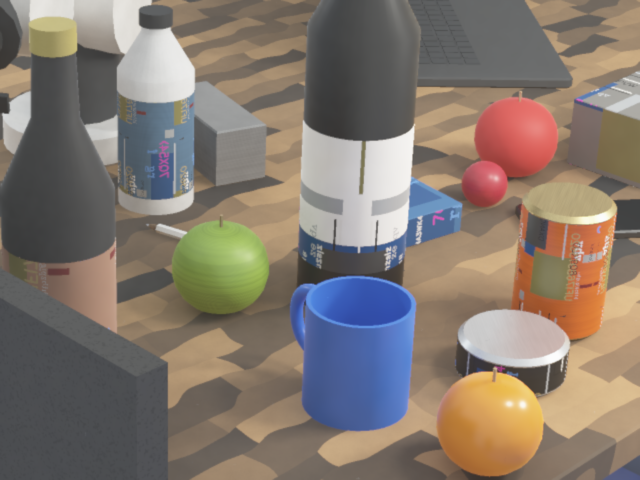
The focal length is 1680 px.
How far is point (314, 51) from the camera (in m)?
1.283
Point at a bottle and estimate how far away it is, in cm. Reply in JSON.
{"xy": [155, 119], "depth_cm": 147.9}
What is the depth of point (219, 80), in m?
1.836
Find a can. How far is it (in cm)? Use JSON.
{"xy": [564, 256], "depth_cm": 130.2}
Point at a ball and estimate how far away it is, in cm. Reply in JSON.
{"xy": [484, 184], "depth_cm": 153.9}
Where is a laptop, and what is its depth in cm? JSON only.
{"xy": [485, 46], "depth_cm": 193.8}
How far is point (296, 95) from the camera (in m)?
1.805
